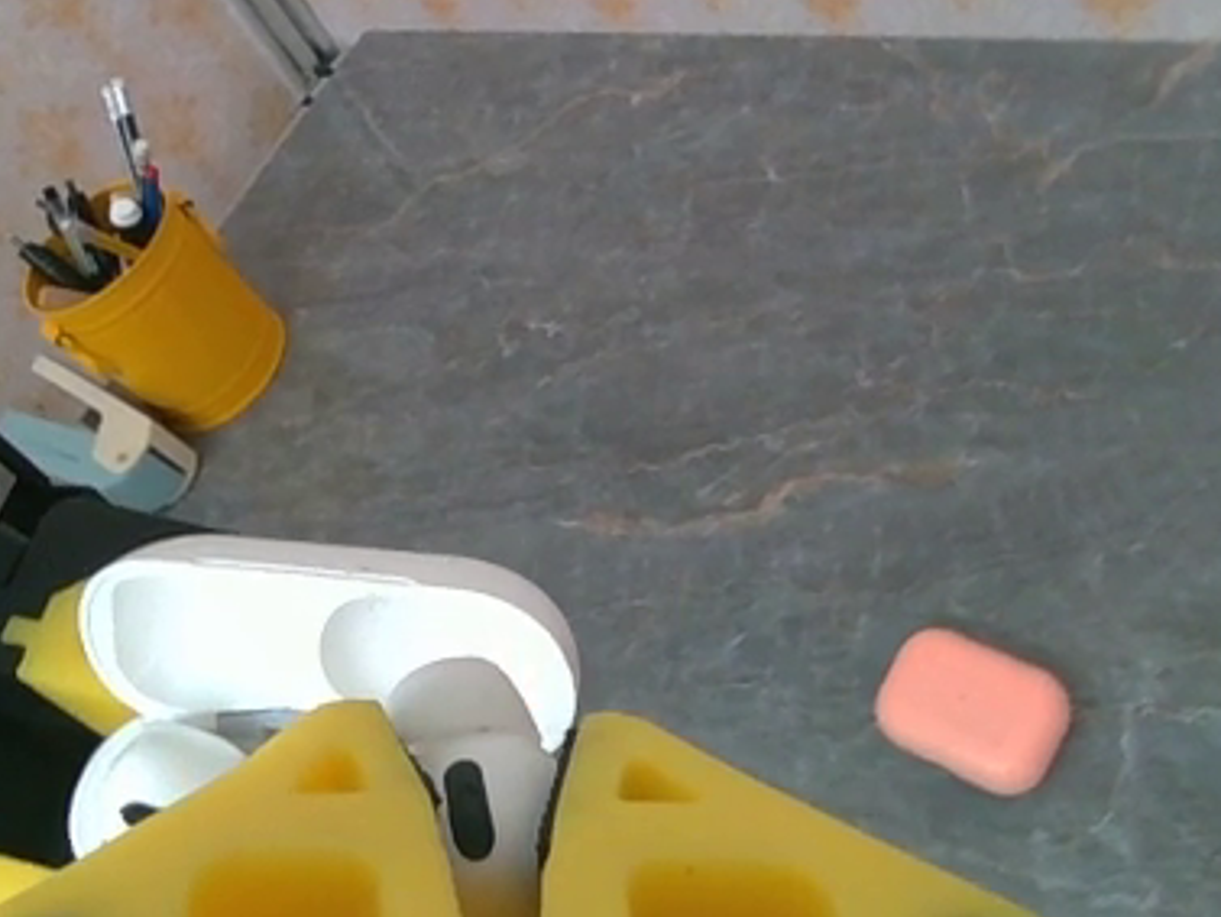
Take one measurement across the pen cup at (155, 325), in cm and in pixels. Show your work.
True span ≈ 9.2 cm
Edge pixels: (97, 371), (232, 266)
Apparent span = √((232 - 97)² + (371 - 266)²) = 171 px
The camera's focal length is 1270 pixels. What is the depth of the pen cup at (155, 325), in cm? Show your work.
Depth = focal length × true span / apparent span = 1270 × 9.2 / 171 = 68.3 cm
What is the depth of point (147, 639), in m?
0.149
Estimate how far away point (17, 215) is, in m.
0.816
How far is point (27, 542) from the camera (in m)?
0.169
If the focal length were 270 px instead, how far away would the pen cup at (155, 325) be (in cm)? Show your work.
Depth = focal length × true span / apparent span = 270 × 9.2 / 171 = 14.5 cm
